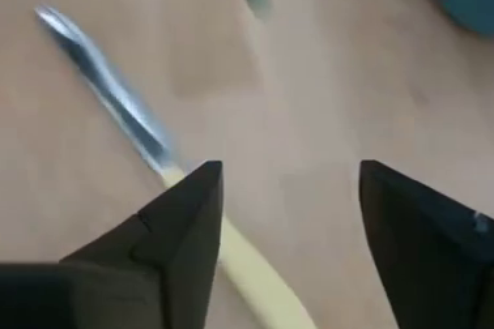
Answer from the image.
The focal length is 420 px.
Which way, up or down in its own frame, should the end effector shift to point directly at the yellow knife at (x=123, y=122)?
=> down
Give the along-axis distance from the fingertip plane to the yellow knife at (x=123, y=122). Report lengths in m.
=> 0.093
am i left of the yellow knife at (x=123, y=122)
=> nope
